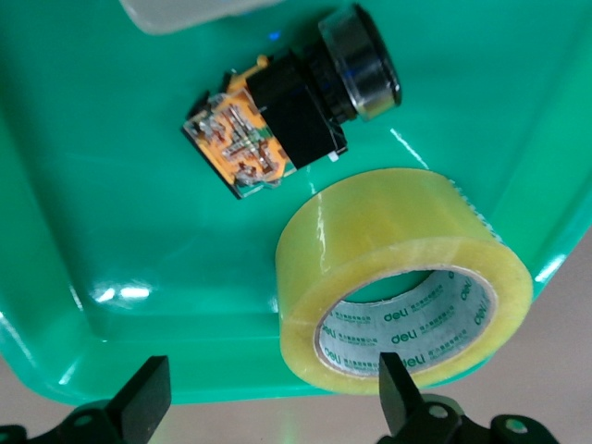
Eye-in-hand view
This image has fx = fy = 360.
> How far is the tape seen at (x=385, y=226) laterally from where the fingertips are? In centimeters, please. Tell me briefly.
From here, 4.3 cm right.
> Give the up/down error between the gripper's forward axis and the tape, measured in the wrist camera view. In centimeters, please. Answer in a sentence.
Nudge it 6.4 cm up.
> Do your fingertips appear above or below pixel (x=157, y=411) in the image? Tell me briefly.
The fingertips appear above pixel (x=157, y=411) in the image.
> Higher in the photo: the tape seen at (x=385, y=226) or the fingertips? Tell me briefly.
In the photo, the tape seen at (x=385, y=226) appears higher than the fingertips.
